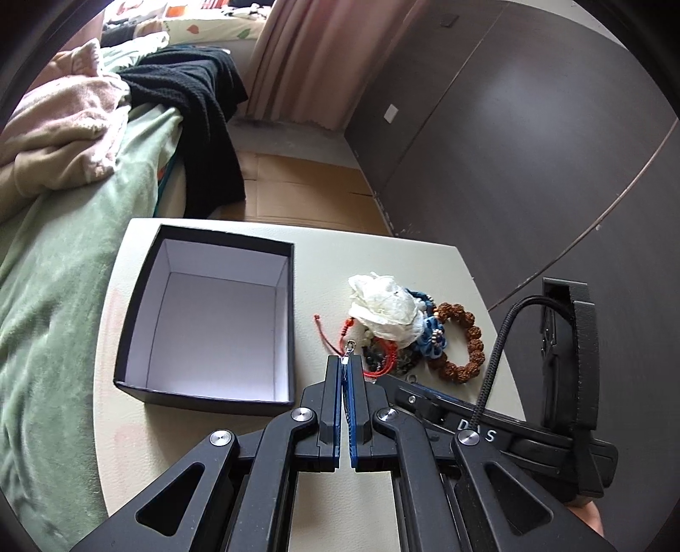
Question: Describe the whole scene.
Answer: A black two-jawed gripper reaches over a pale table holding an open box and a small pile of bracelets with a crumpled white item. To the left is a bed with a green cover, a pink and beige fabric and a dark garment. A pink curtain, a flat piece of cardboard on the floor and a dark grey wall are in the background.

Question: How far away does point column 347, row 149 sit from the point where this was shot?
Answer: Around 140.0 cm

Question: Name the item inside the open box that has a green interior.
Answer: The open box's interior is pale lavender-white rather than green, and the box is empty.

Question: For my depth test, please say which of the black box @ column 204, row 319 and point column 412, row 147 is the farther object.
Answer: Point column 412, row 147

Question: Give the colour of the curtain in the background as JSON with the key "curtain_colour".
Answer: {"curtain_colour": "pink"}

